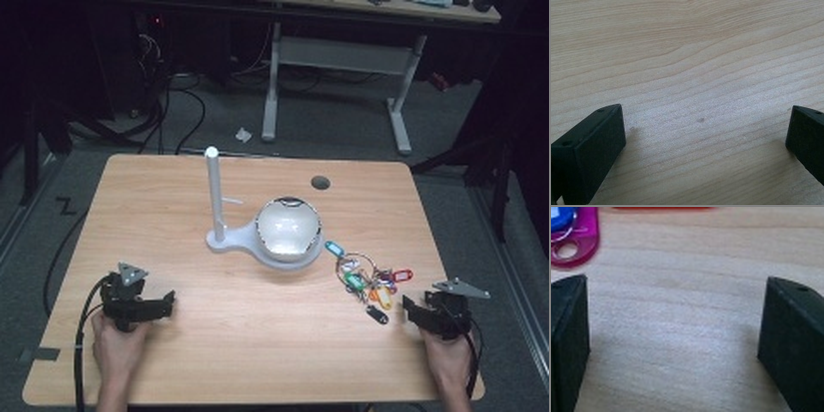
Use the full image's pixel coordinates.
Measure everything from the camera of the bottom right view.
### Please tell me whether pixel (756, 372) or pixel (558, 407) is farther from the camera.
Pixel (756, 372).

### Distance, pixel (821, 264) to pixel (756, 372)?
About 4.4 centimetres.

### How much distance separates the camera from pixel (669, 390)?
About 10.8 centimetres.

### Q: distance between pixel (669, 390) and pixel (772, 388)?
About 2.9 centimetres.

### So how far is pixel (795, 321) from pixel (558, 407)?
About 5.1 centimetres.

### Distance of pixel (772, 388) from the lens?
About 11.1 centimetres.

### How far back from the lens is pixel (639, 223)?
About 13.0 centimetres.

